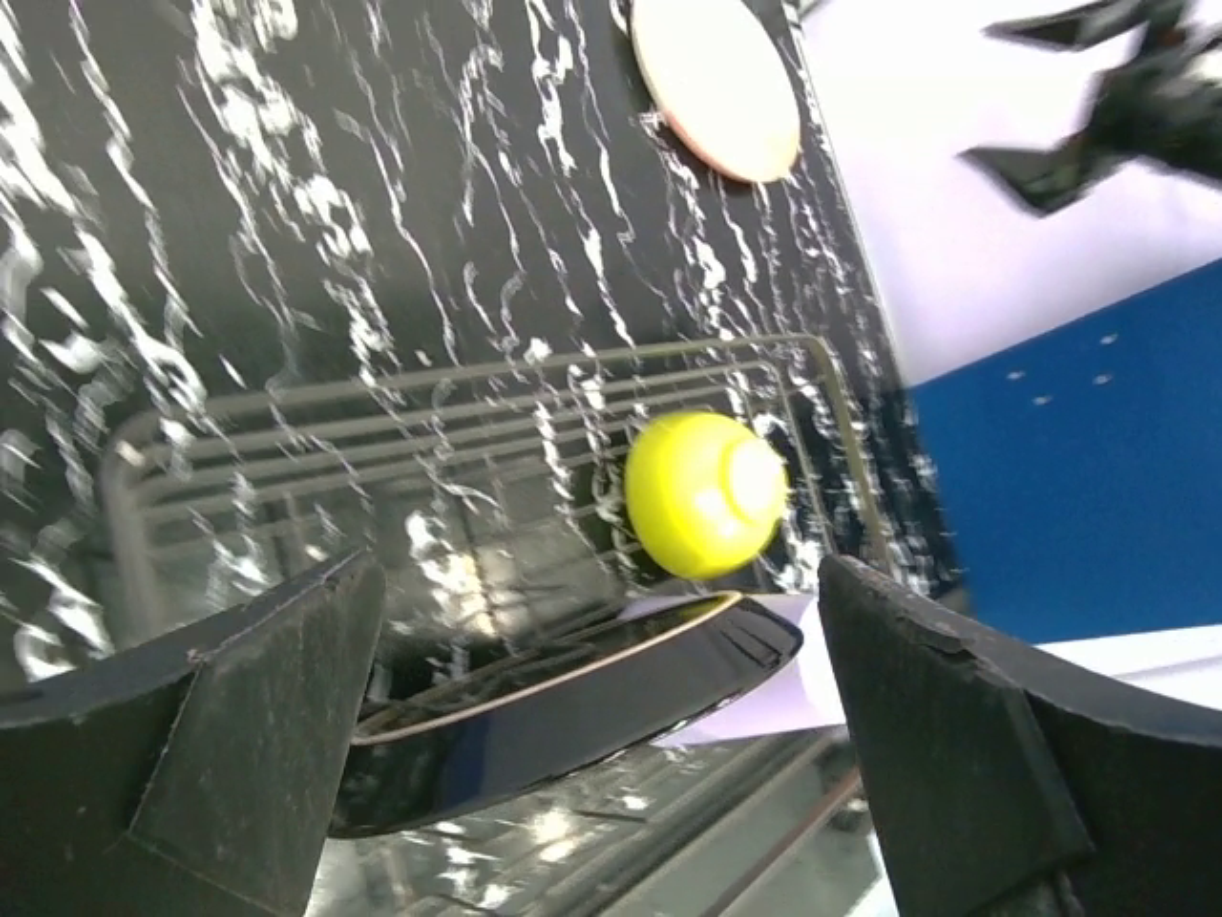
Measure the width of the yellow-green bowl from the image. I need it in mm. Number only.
104
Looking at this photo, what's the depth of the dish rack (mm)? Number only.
443
